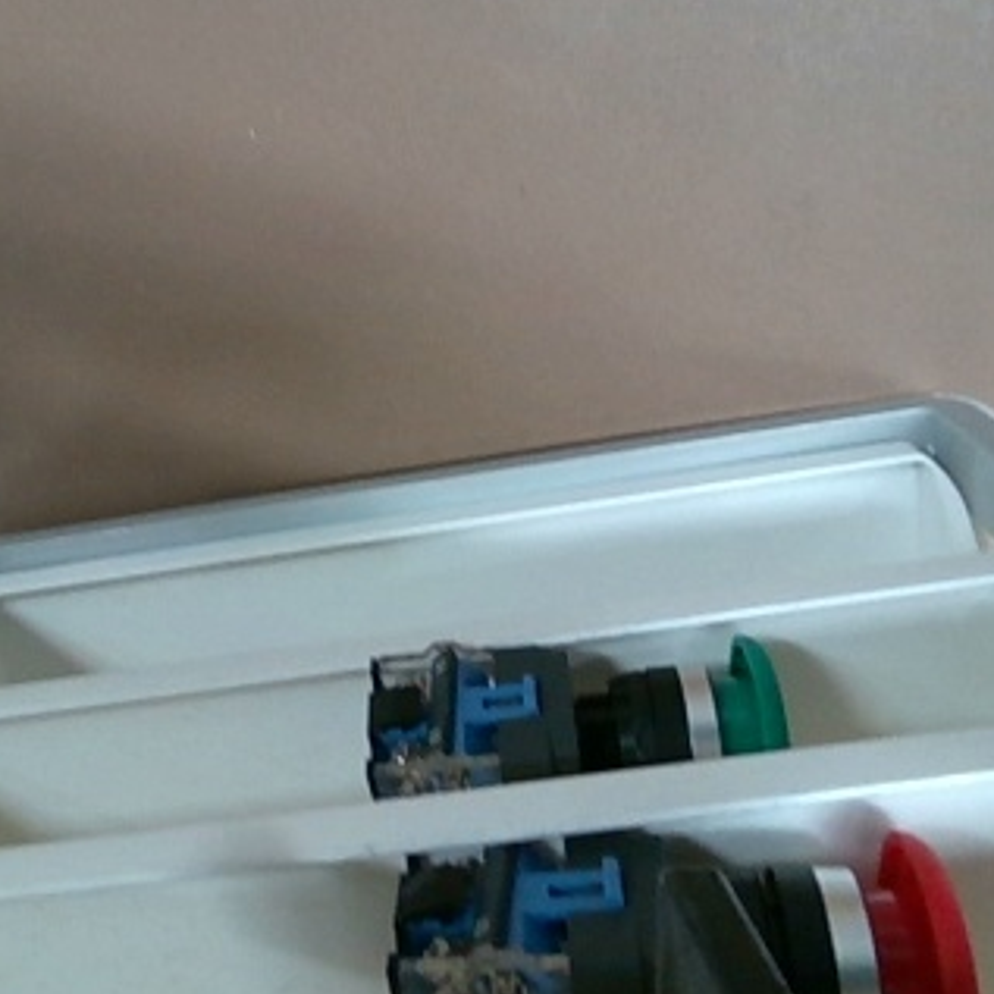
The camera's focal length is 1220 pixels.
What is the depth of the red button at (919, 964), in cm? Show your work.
Actual size ≈ 1.2 cm
Endpoints: (878, 971), (974, 956)
Apparent size = √((974 − 878)² + (971 − 956)²) = 97 px
Distance from the camera = focal length × actual size ÷ apparent size = 1220 × 1.2 ÷ 97 = 15.1 cm
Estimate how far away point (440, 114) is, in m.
0.30
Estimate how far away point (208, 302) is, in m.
0.32
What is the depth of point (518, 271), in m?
0.31
